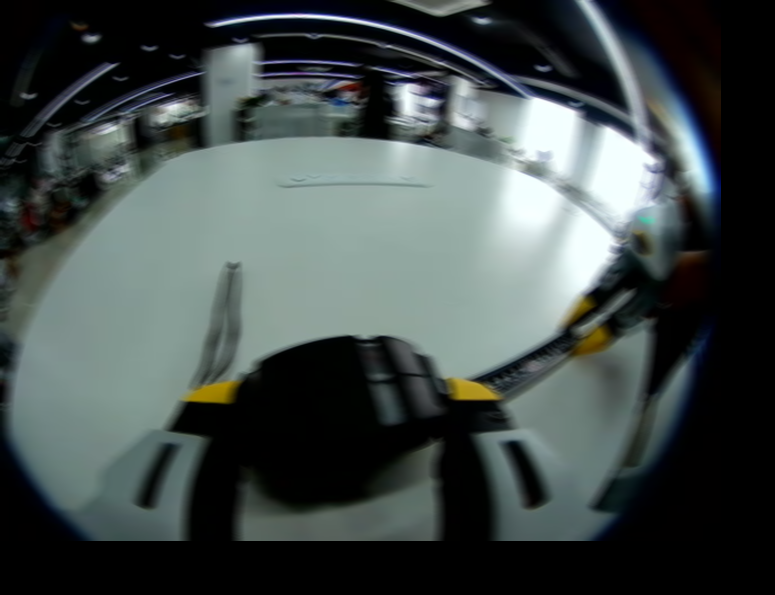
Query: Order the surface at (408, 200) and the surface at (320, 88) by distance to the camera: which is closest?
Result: the surface at (408, 200)
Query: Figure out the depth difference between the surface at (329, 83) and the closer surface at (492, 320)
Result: 184.2 inches
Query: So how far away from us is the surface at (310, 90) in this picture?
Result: 189.3 inches
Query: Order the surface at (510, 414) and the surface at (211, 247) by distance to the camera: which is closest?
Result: the surface at (510, 414)
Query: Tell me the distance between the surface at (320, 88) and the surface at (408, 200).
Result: 264.1 inches
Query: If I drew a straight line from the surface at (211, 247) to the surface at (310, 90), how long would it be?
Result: 264.4 inches
